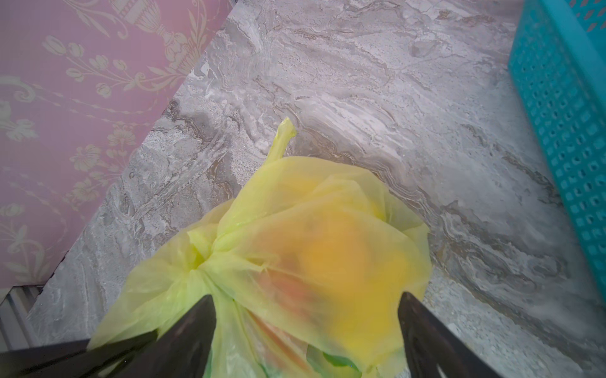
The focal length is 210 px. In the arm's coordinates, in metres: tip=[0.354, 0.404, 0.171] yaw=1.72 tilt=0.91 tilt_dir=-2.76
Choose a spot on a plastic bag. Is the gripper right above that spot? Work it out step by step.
Plastic bag: at (318, 327)
Spot straight below the gripper: (343, 292)
Offset right in the picture ~ -0.004 m
Offset up in the picture ~ -0.016 m
Picture right, in the arm's axes = (cos(yaw), sin(yaw)) = (cos(1.72), sin(1.72)) = (-0.149, 0.989)
Picture up, in the arm's axes = (-sin(yaw), cos(yaw)) = (-0.989, -0.149)
Move = offset right * picture right + offset up * picture up = -0.004 * (-0.149, 0.989) + (-0.016) * (-0.989, -0.149) = (0.016, -0.002) m
Goal = tip + move = (0.354, 0.404) + (0.016, -0.002) = (0.370, 0.402) m
Length of the move = sqrt(0.016**2 + (-0.002)**2) = 0.016 m
Lined up (within 0.02 m)? 0.016 < 0.02, so yes
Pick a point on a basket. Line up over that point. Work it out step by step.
Basket: at (556, 45)
Spot straight below the gripper: (343, 292)
Offset right in the picture ~ 0.191 m
Offset up in the picture ~ 0.168 m
Picture right, in the arm's axes = (cos(yaw), sin(yaw)) = (cos(1.72), sin(1.72)) = (-0.149, 0.989)
Picture up, in the arm's axes = (-sin(yaw), cos(yaw)) = (-0.989, -0.149)
Move = offset right * picture right + offset up * picture up = 0.191 * (-0.149, 0.989) + 0.168 * (-0.989, -0.149) = (-0.195, 0.164) m
Goal = tip + move = (0.354, 0.404) + (-0.195, 0.164) = (0.159, 0.568) m
Length of the move = sqrt((-0.195)**2 + 0.164**2) = 0.255 m
Lined up before the move (within 0.02 m)? 0.255 >= 0.02, so no
